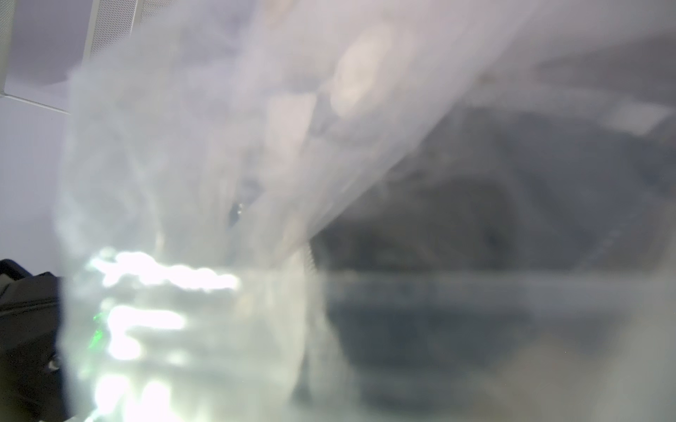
> Find the depth of the point at (369, 377). Report lengths in centimetres. Digits only.
20.1
> Using depth, how far is the point at (336, 404) from the point at (96, 21)? Report lengths in centimetres. Digits only.
63.8
> How far is the point at (336, 404) from me, looking through this camera? Report lengths in centimetres. Digits only.
21.4
> Which object lies further away from the lens, the point at (320, 327) or the point at (70, 45)?
point at (70, 45)
> Where along the depth axis is the point at (119, 22), counting from the camera? Report lengths in centimetres. Digits only.
40.8
> How far back from the lens is the point at (351, 350)? Report lengths in centimetres. Digits only.
7.9
> For the log: distance between the point at (119, 22) and the point at (320, 327)? Report lengths in centimetres. Digits only.
57.0
